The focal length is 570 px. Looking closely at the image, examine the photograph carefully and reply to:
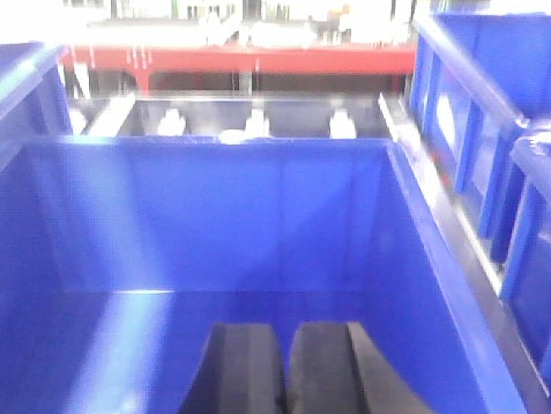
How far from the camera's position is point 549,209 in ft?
1.598

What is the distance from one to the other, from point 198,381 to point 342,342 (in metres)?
0.027

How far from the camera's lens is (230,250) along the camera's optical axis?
22.58 inches

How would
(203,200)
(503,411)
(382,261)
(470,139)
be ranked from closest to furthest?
(503,411), (382,261), (203,200), (470,139)

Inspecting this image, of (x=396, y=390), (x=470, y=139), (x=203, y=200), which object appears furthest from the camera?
(x=470, y=139)

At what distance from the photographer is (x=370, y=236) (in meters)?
0.569

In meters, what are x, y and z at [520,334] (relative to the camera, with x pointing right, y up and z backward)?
(0.236, -0.123, -0.550)

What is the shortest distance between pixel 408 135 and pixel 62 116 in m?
0.538

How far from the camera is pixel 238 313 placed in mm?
567

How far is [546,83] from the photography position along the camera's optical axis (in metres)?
1.002

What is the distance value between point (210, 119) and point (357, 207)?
22.98 inches

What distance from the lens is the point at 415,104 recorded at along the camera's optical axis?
3.315 feet

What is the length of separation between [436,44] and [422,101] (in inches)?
5.91

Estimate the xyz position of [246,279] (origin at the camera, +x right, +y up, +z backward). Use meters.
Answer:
(-0.030, -0.075, -0.590)

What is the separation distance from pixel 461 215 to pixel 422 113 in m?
0.283

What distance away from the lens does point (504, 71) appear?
3.260 ft

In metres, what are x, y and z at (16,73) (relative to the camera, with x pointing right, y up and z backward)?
(-0.269, 0.139, -0.605)

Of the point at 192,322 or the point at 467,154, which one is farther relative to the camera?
the point at 467,154

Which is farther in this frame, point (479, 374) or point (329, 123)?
point (329, 123)

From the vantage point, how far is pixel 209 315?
1.854 feet

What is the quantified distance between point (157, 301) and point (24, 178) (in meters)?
0.174

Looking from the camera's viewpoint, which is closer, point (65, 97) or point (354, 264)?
point (354, 264)

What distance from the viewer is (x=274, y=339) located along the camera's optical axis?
107 millimetres
